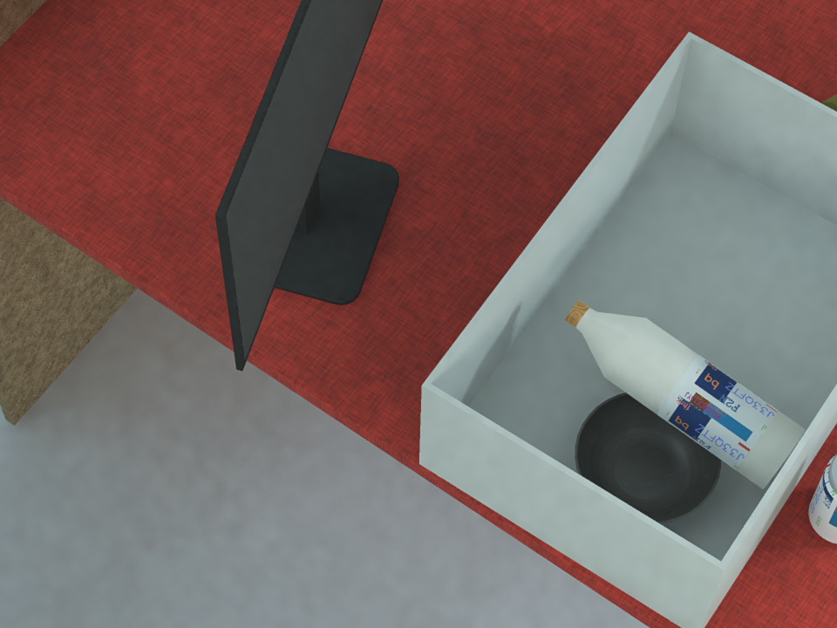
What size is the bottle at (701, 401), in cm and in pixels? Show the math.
True span ≈ 31.2 cm
Edge pixels: (571, 309), (785, 460)
Span in the image = √((785 - 571)² + (460 - 309)²) = 262 px
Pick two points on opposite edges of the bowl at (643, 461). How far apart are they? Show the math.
True span ≈ 17.4 cm
Edge pixels: (584, 420), (702, 503)
Span in the image = √((702 - 584)² + (503 - 420)²) = 144 px
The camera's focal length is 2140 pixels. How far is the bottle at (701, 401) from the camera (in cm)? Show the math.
Depth = focal length · true span / span in the image = 2140 · 31.2 / 262 = 254.8 cm
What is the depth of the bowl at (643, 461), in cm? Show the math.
Depth = focal length · true span / span in the image = 2140 · 17.4 / 144 = 258.6 cm
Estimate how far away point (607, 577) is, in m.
2.570
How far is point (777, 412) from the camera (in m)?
2.552
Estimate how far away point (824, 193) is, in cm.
277.5
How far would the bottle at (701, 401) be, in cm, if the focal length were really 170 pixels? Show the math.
Depth = focal length · true span / span in the image = 170 · 31.2 / 262 = 20.2 cm
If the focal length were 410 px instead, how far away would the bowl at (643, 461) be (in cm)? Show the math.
Depth = focal length · true span / span in the image = 410 · 17.4 / 144 = 49.5 cm
